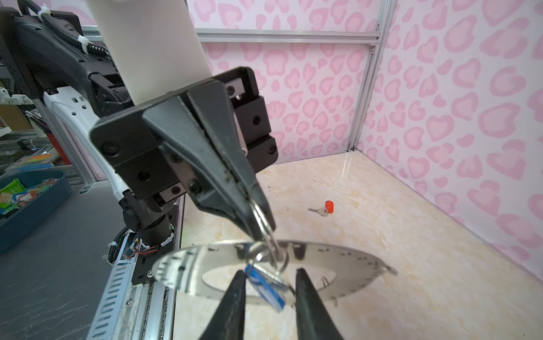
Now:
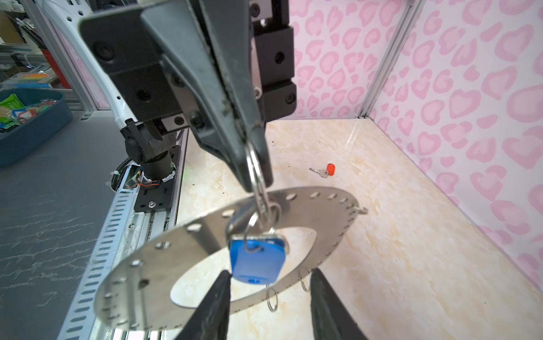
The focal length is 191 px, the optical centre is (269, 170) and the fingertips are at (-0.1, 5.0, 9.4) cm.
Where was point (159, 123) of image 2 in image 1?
[157, 196]
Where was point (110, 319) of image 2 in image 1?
out of view
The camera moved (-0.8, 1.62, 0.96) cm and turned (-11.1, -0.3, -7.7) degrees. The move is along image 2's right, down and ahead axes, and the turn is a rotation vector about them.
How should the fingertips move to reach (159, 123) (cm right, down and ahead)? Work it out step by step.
Same point in image 1: (157, 196)
Lens distortion: small, but non-square pixels can throw off triangulation
Depth by eye ≈ 12.5 cm
Right of the camera ≈ -7.3 cm
Down from the camera ≈ -2.9 cm
Offset = (right, down, depth) - fingertips = (-7.3, -2.9, 12.5) - (-0.1, 5.0, 9.4) = (-7.2, -7.9, 3.1) cm
Between the fingers? no
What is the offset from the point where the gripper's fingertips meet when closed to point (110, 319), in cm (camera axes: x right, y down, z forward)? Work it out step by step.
Same point in image 1: out of view, so can't triangulate
Depth by eye ≈ 9.4 cm
Right of the camera ≈ -7.9 cm
Down from the camera ≈ 6.9 cm
Offset = (right, down, depth) - fingertips = (-7.9, 6.9, 9.4) - (-0.1, 5.0, 9.4) = (-7.8, 1.9, 0.0) cm
Between the fingers? no
